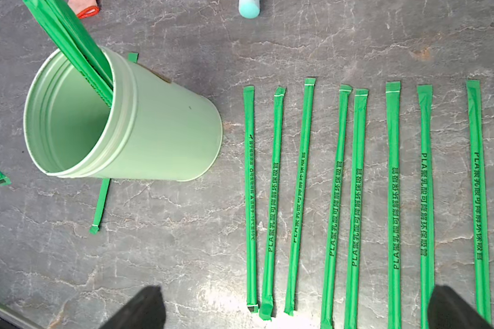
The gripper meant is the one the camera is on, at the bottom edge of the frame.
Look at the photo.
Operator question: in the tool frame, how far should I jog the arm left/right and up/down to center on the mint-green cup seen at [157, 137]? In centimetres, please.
13.0 left / 4.8 down
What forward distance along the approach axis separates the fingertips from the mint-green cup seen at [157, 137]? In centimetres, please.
19.5
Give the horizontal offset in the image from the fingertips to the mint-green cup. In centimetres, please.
13.0 left
